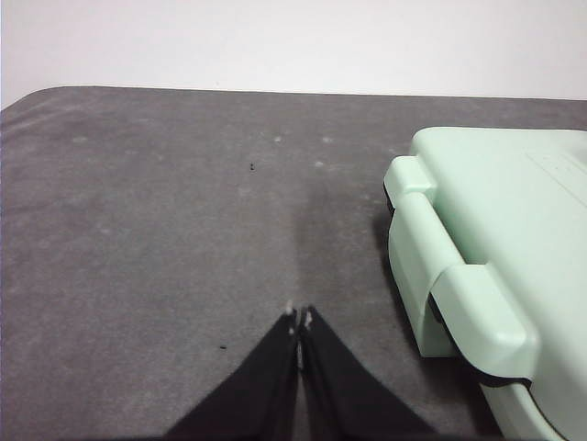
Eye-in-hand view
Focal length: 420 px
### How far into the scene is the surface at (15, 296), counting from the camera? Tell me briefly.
11.0 inches.

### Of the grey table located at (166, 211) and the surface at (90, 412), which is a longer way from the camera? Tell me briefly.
It would be the grey table located at (166, 211).

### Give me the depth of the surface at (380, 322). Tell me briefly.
10.8 inches or so.

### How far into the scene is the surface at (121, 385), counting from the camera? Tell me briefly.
Around 9.0 inches.

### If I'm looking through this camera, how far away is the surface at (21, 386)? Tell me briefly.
8.9 inches from the camera.

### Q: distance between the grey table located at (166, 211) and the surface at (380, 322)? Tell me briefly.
About 8.4 inches apart.

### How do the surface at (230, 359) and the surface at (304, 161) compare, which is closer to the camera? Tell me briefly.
It's the surface at (230, 359).

